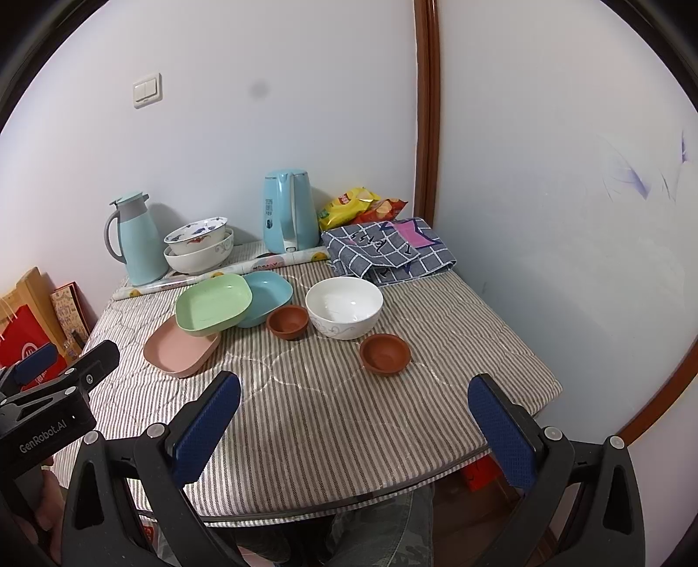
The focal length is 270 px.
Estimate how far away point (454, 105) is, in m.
0.571
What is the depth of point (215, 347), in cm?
39.1
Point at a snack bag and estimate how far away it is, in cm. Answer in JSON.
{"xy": [338, 213], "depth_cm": 69.4}
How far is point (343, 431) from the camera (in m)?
0.305
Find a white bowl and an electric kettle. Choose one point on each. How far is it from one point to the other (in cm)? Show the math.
White bowl: pixel (345, 305), depth ≈ 46.9 cm
Electric kettle: pixel (292, 229), depth ≈ 57.7 cm
Difference in the image plane ≈ 20.8 cm
Depth difference = 57.7 − 46.9 = 10.8 cm
Total distance = √(difference in the image plane² + depth difference²) = √(20.8² + 10.8²) = 23.4 cm
